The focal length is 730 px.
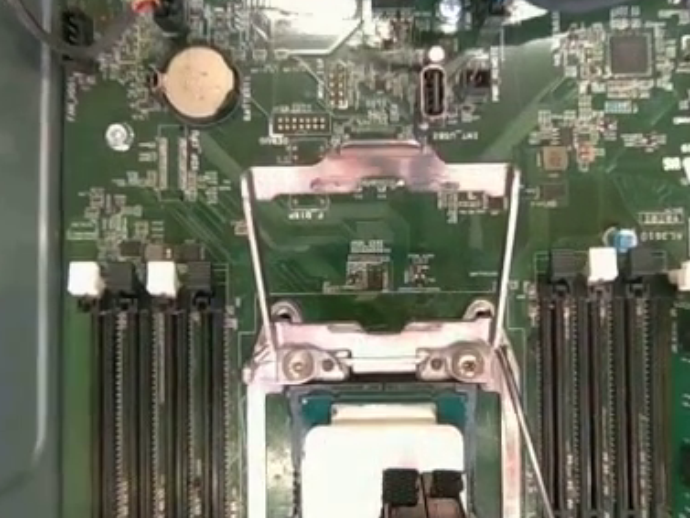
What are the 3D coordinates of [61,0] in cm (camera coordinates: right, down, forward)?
(-8.1, -7.4, 20.6)

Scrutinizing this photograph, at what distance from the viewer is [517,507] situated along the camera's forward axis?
201 mm

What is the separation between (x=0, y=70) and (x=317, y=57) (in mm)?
82

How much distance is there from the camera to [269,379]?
204 mm

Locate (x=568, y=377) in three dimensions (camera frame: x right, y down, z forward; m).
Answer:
(0.062, 0.033, 0.200)

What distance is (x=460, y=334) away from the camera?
0.648 ft

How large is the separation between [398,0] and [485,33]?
1.06 inches

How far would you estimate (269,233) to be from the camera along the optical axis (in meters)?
0.206

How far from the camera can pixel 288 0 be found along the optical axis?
206 millimetres

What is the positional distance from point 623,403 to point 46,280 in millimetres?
161

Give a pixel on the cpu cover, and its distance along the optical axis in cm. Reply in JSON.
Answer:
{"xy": [381, 165], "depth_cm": 20.3}

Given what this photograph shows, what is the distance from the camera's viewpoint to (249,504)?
205 millimetres

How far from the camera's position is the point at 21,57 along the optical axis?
0.189 m

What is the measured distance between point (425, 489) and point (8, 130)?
13.3 centimetres

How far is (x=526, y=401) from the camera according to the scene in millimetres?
201
